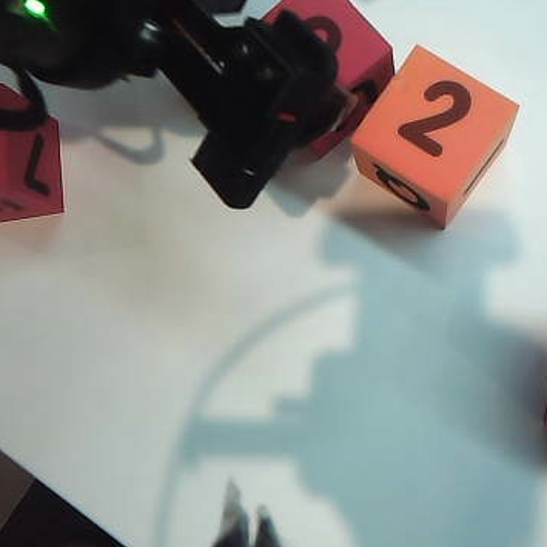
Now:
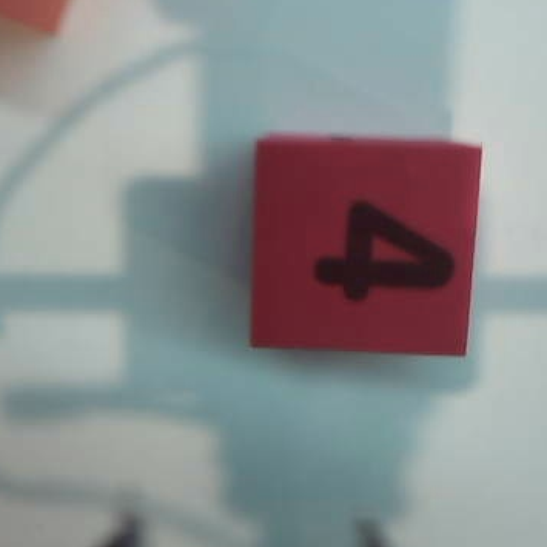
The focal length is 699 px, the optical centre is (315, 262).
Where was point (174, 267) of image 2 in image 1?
[481, 385]
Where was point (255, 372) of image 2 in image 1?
[520, 473]
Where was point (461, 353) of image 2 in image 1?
out of view
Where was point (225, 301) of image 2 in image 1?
[511, 417]
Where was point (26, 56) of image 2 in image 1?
[423, 238]
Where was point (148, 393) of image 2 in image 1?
[442, 469]
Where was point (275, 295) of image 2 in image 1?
out of view
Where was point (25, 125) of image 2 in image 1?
[410, 277]
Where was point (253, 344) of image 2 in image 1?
out of view
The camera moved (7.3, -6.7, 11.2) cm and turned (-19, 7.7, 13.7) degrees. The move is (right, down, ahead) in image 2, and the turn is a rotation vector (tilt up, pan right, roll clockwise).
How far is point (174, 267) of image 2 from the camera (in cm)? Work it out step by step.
Match in image 1: (481, 385)
Lens distortion: small
With the camera's turn undone = (481, 385) rotated by (19, -7.7, -13.7) degrees = (381, 122)
Parallax in x = 381 − 174 = 207 px
Pixels from centre = 381 − 315 = 66 px
Depth = (focal length × move right − pixels from centre × move ahead) / parallax = (699 × 7.3 − 66 × 11.2) / 207 = (5102.7 − 739.2) / 207 = 4363.5 / 207 = 21.1 cm
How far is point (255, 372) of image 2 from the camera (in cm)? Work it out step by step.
Match in image 1: (520, 473)
Lens distortion: small
With the camera's turn undone = (520, 473) rotated by (19, -7.7, -13.7) degrees = (431, 194)
Parallax in y = 194 − 372 = -178 px
Pixels from centre = 194 − 262 = -68 px
Depth = (focal length × move down − pixels from centre × move ahead) / parallax = (699 × (-6.7) − (-68) × 11.2) / (-178) = (-4683.3 − (-761.6)) / (-178) = -3921.7 / (-178) = 22.0 cm
